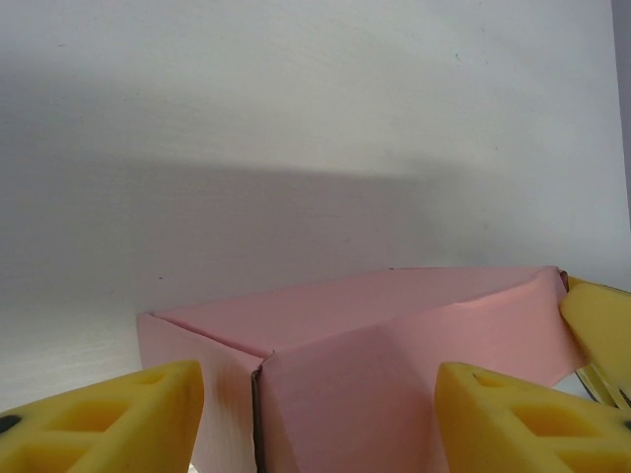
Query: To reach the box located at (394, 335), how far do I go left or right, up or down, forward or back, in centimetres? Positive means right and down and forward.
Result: [+2, -1, +1]
